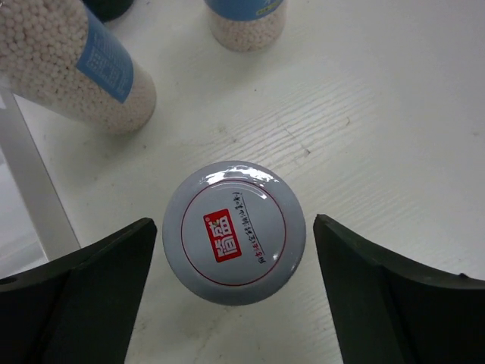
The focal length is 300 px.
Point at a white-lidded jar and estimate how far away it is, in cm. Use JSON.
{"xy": [245, 26], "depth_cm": 19.9}
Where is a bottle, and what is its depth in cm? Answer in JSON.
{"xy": [63, 62], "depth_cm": 13.2}
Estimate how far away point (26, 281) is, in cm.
7.4
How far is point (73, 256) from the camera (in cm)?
9.6
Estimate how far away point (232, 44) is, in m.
0.226
